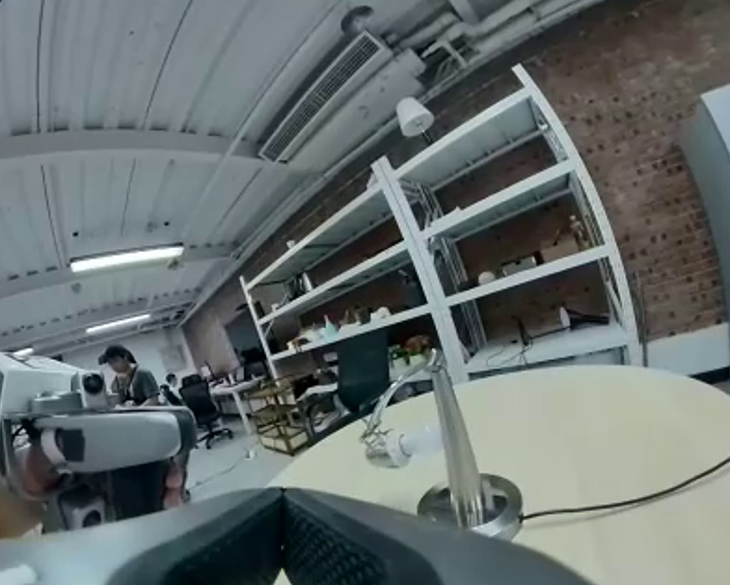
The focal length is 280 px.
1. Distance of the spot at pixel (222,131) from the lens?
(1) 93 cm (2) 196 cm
2
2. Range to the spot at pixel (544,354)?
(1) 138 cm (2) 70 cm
1
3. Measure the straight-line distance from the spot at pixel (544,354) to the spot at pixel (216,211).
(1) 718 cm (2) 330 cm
2
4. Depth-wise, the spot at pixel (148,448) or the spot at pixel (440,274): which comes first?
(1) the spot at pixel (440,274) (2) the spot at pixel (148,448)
2
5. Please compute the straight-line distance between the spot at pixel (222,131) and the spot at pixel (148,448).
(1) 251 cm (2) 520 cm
1
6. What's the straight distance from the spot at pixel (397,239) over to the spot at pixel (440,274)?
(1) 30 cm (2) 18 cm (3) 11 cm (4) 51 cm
4
